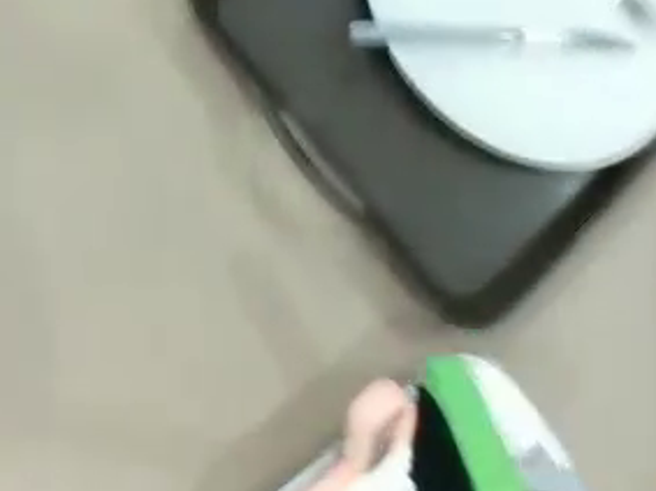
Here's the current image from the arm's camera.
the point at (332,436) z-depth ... 499mm.
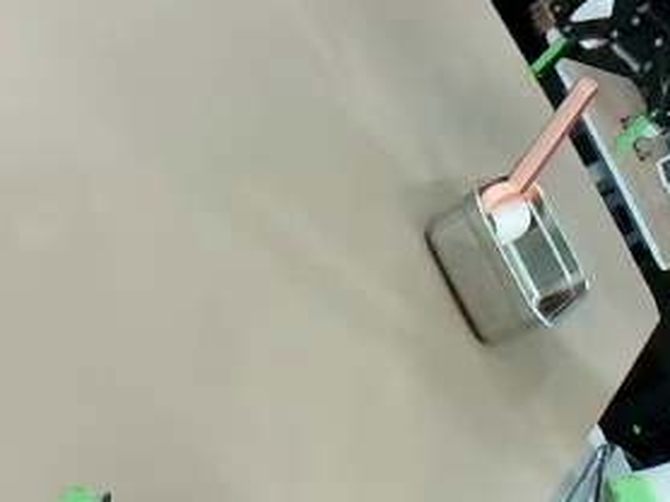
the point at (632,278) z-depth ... 1189mm.
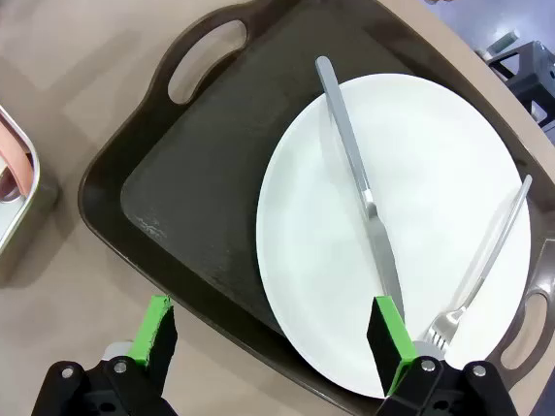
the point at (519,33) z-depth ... 1446mm.
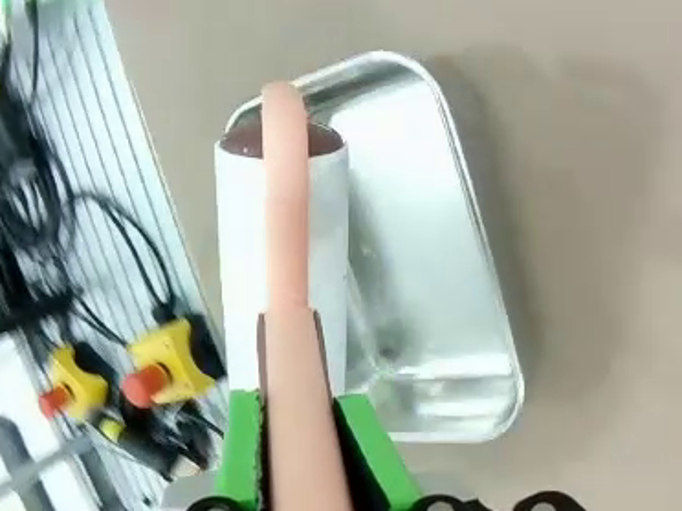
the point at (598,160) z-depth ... 290mm.
